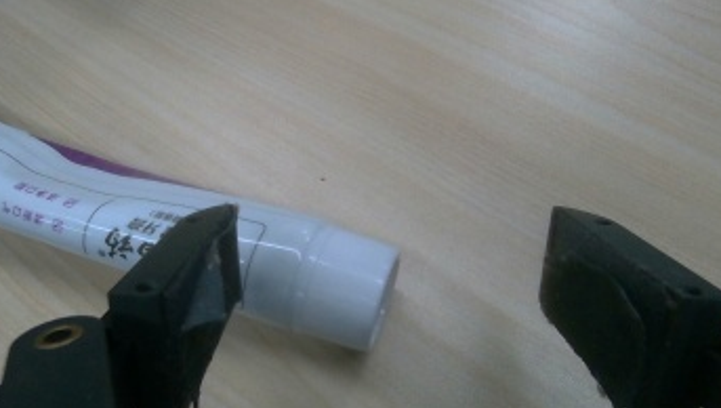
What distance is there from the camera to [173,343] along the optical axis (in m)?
0.06

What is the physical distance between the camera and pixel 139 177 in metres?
0.14

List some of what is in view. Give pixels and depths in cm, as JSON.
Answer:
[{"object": "white toothpaste tube", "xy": [32, 184], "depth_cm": 12.1}]

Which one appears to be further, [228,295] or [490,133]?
[490,133]

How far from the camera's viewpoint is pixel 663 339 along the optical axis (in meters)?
0.07

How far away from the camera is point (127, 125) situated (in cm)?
16.7

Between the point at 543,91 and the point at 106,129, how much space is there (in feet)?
0.53

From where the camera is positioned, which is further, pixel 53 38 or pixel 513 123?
pixel 53 38

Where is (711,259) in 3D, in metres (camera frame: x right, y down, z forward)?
(0.101, 0.016, 0.134)

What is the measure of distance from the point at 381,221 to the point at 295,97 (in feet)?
0.20

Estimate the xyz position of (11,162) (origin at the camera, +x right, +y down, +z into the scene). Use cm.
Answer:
(-10.0, -1.2, 12.7)

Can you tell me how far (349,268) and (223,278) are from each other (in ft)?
0.11

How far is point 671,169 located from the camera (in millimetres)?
148

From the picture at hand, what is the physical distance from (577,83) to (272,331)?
136mm

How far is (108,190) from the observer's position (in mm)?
126

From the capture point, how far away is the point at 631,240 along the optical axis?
0.253ft

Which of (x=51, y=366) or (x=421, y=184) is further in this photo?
(x=421, y=184)

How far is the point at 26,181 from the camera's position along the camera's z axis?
121mm
